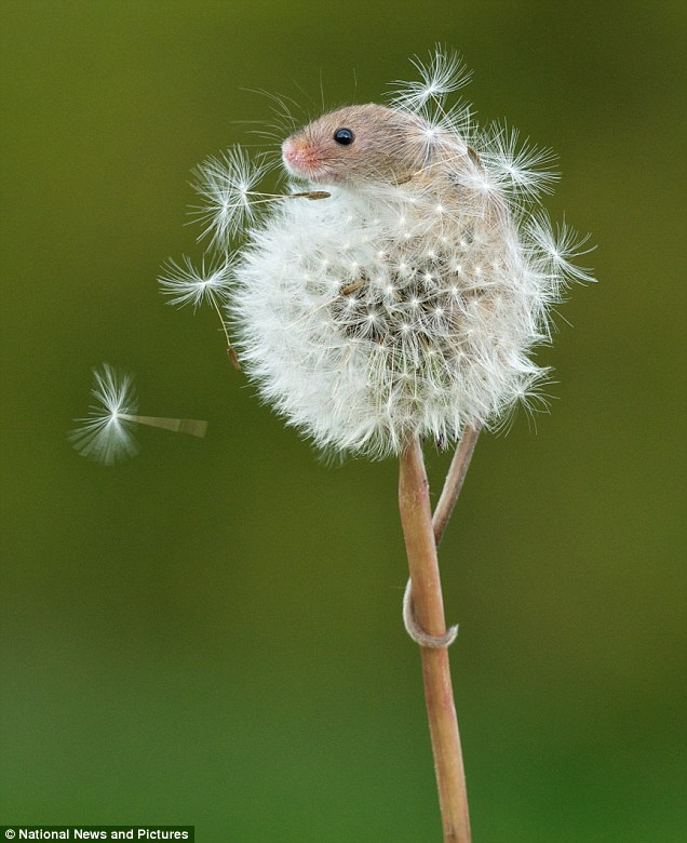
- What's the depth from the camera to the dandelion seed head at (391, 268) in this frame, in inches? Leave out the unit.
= 8.0
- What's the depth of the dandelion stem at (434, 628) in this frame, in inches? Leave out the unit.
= 8.3
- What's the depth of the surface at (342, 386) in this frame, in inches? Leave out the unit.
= 8.1
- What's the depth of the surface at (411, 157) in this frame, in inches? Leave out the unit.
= 8.1
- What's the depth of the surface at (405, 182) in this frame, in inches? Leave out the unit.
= 8.1
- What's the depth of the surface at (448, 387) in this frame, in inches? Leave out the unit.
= 8.1
